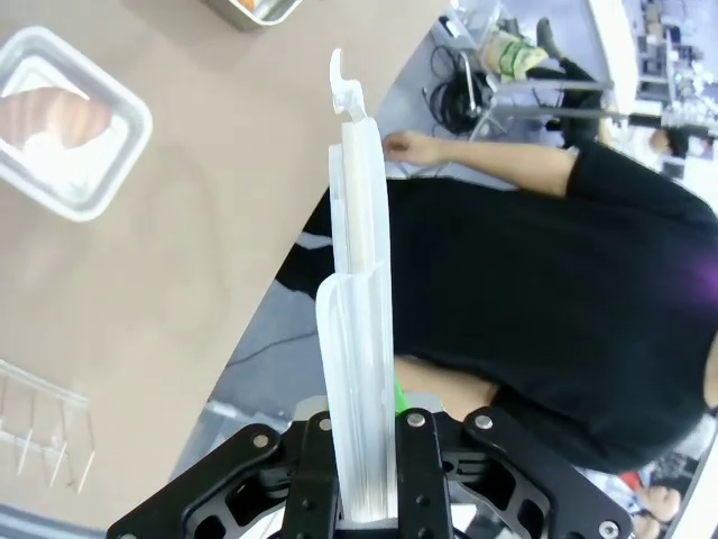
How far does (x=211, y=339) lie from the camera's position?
508mm

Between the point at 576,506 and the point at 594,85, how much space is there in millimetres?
2121

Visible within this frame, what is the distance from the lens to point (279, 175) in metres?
0.52

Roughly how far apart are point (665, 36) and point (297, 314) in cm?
522.0

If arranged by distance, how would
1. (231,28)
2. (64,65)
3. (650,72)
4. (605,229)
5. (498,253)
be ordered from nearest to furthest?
(64,65) < (231,28) < (605,229) < (498,253) < (650,72)

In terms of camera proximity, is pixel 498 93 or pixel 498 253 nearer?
pixel 498 253

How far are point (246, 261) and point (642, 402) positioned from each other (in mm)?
532

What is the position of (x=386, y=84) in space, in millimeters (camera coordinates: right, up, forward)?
(44, 308, 601)

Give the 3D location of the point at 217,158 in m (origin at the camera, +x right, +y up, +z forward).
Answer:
(-0.171, 0.144, 0.458)

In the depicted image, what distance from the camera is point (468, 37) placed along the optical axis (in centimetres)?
180.7

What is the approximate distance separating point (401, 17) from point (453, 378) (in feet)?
1.92

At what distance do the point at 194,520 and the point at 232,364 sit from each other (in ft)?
5.29

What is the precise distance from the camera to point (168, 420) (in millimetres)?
486

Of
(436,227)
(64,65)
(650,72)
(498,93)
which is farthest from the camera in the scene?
(650,72)

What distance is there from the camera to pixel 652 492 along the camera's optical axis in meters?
1.39

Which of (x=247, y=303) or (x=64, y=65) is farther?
(x=247, y=303)

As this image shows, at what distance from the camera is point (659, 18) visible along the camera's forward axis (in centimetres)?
317.2

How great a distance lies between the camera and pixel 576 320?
1.466ft

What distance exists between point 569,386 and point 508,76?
1993mm

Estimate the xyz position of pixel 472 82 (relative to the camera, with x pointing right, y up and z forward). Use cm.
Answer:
(61.2, 104.8, 196.0)

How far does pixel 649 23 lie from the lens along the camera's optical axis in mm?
3315

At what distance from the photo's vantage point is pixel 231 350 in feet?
1.75

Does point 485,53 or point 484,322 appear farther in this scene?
point 485,53
